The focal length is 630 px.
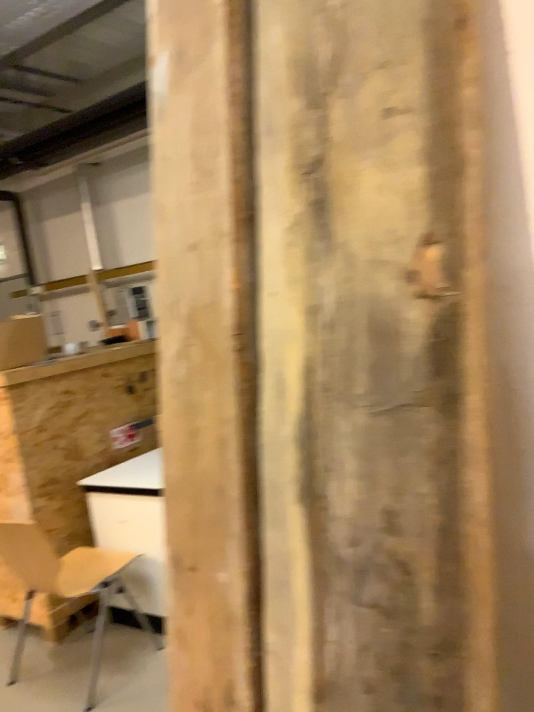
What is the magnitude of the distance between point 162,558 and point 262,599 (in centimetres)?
28

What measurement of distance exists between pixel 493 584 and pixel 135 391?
10.6ft

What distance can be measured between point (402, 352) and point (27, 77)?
14.1 feet

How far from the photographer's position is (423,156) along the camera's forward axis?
627mm

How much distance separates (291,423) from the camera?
28.3 inches

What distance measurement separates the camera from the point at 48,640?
3.06m

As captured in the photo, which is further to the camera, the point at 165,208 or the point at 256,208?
the point at 165,208

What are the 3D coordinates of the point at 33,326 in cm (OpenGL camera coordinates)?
(-126, 16, -337)

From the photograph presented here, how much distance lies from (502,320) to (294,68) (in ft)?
1.18

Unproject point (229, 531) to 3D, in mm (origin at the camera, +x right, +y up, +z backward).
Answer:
(-49, -233, -835)

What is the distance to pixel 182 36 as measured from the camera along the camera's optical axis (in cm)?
89

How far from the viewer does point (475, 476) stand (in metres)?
0.63

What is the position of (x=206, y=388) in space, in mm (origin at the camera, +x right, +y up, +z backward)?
(-84, -44, -871)

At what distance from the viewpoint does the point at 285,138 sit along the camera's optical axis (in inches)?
27.9

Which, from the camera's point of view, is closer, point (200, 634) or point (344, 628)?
point (344, 628)

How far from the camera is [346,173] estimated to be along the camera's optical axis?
64 centimetres

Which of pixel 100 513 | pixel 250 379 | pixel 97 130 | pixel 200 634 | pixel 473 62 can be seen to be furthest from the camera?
pixel 97 130

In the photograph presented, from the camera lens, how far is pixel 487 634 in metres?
0.67

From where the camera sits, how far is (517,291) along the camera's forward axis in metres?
0.61

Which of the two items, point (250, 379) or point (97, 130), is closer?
point (250, 379)

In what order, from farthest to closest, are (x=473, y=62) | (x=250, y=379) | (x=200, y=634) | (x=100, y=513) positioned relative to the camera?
(x=100, y=513) → (x=200, y=634) → (x=250, y=379) → (x=473, y=62)

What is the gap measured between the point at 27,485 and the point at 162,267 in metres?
2.58

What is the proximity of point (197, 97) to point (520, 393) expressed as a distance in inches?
22.4
